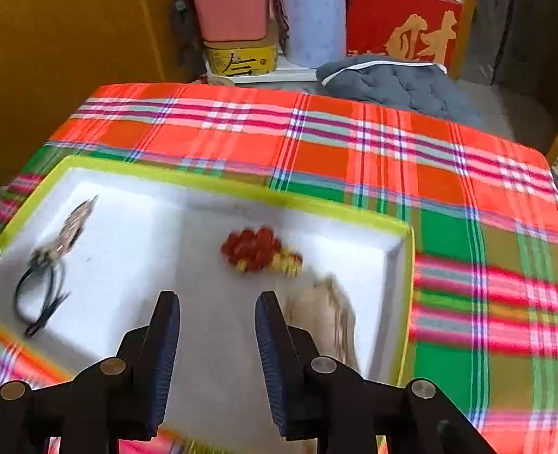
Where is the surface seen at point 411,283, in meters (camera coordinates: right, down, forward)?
(0.076, 0.031, 0.178)

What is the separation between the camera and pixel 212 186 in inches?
8.90

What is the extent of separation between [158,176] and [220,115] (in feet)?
0.382

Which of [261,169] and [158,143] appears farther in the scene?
[158,143]

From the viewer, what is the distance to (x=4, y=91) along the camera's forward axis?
1.971 feet

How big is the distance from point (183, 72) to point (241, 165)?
62.7 cm

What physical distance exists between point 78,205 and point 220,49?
28.36 inches

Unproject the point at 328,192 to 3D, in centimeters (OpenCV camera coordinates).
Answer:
(3.9, -2.7, 26.1)

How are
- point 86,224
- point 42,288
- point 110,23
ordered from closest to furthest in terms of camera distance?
point 42,288 < point 86,224 < point 110,23

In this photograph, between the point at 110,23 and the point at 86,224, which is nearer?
the point at 86,224

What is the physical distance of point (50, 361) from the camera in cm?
15.7

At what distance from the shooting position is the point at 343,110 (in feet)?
1.054

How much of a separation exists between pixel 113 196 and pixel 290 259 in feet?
0.507

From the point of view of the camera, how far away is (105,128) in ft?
1.027

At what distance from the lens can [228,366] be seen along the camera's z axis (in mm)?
179

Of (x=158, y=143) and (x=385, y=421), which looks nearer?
(x=385, y=421)

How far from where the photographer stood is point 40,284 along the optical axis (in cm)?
19.8

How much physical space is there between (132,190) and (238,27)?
71.9 cm

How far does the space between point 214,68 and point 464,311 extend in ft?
2.794

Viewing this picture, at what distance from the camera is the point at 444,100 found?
2.318ft

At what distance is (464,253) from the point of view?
0.227 meters

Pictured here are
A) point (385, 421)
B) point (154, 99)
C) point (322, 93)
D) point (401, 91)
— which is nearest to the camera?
point (385, 421)

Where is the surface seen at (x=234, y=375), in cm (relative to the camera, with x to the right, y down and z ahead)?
(-2.3, 8.4, 17.6)
